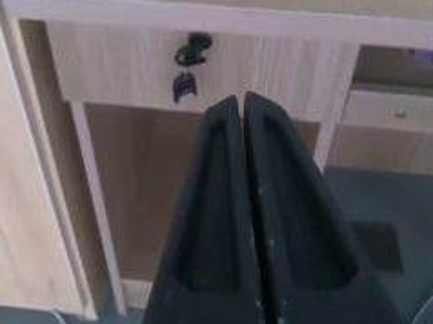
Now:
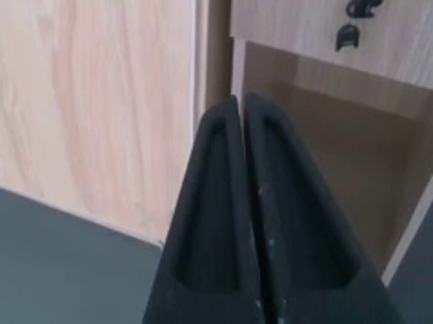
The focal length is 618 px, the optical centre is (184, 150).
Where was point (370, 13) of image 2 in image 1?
[202, 58]
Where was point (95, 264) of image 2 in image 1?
out of view
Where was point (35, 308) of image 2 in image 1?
out of view
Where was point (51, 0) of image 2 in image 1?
out of view
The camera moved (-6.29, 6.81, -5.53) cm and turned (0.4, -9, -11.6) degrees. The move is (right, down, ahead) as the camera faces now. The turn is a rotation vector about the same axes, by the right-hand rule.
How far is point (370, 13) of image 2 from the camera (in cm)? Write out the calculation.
Match in image 1: (202, 58)
Lens distortion: small
Corrected for the turn = (202, 58) rotated by (-0.4, 9, 11.6) degrees = (318, 76)
Shift in y = 76 − 13 = 63 px
Pixels from centre = 76 − 150 = -74 px
Depth = (focal length × move down − pixels from centre × move ahead) ÷ shift = (618 × 6.81 − (-74) × (-5.53)) ÷ 63 = (4208.58 − 409.22) ÷ 63 = 3799.36 ÷ 63 = 60.3 cm
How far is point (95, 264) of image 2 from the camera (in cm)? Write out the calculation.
Match in image 1: out of view, so can't triangulate
Depth ≈ 107.4 cm
